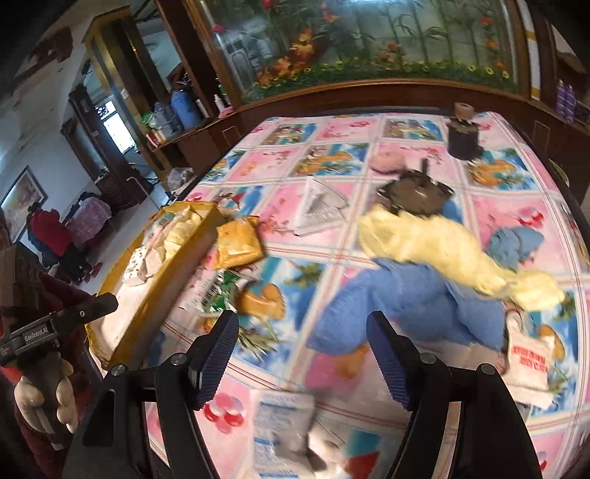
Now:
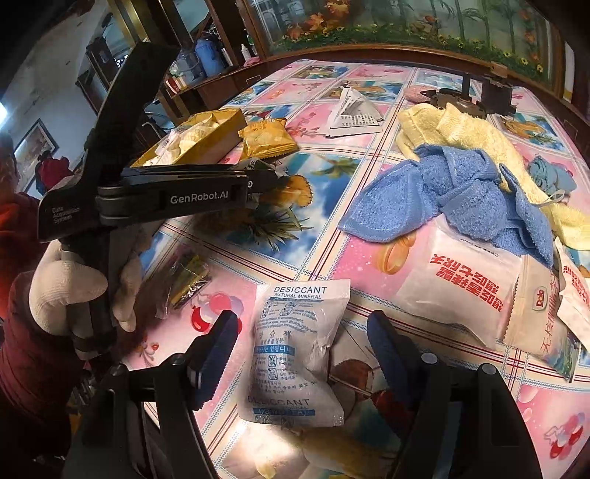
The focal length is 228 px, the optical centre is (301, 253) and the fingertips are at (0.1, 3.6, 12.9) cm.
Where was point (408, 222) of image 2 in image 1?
[363, 336]
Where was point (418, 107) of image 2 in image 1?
[374, 213]
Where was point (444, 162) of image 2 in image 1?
[394, 284]
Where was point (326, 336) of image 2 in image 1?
[301, 431]
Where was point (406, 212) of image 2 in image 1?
[362, 326]
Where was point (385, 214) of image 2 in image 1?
[345, 328]
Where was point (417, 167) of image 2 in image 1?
[373, 279]
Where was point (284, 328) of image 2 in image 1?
[271, 430]
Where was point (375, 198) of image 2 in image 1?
[337, 311]
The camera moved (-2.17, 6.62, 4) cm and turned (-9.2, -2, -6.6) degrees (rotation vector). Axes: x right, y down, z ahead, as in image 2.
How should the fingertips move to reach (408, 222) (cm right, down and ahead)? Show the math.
Same point in image 1: (363, 336)
Lens distortion: too large to triangulate
Depth by eye ≈ 13.8 cm
Right of the camera ≈ 7.1 cm
Down from the camera ≈ -2.0 cm
Offset = (right, down, depth) − fingertips = (7.1, -2.0, 13.8) − (0.1, 3.6, 12.9) = (7.0, -5.6, 0.9) cm
Between the fingers? no
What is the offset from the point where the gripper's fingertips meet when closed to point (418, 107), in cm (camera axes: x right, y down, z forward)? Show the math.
Same point in image 1: (374, 213)
Lens distortion: too large to triangulate
Depth by eye ≈ 13.9 cm
Right of the camera ≈ 9.6 cm
Down from the camera ≈ -12.0 cm
Offset = (right, down, depth) − fingertips = (9.6, -12.0, 13.9) − (0.1, 3.6, 12.9) = (9.5, -15.6, 1.0) cm
Between the fingers? no
